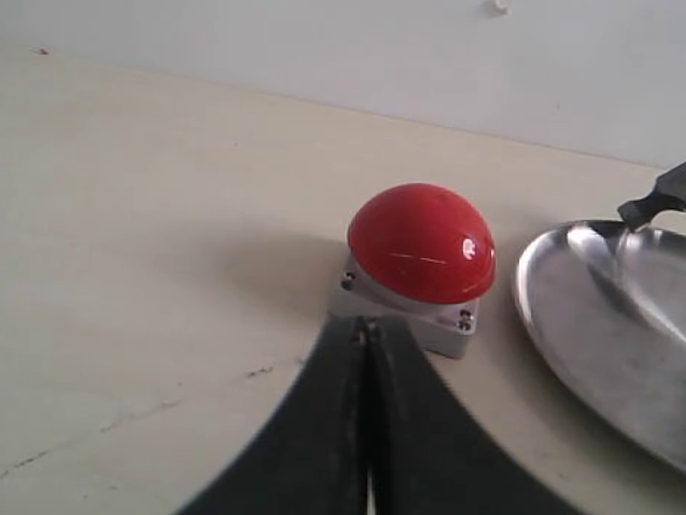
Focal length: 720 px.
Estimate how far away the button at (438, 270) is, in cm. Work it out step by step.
True span ≈ 7.9 cm
Endpoints: (347, 239), (490, 288)
Apparent span = √((490 - 347)² + (288 - 239)²) = 151 px
Distance from the camera = focal length × true span / apparent span = 720 × 7.9 / 151 = 37.7 cm
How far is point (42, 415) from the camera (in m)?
0.324
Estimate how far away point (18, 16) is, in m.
0.635
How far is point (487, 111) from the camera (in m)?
0.685
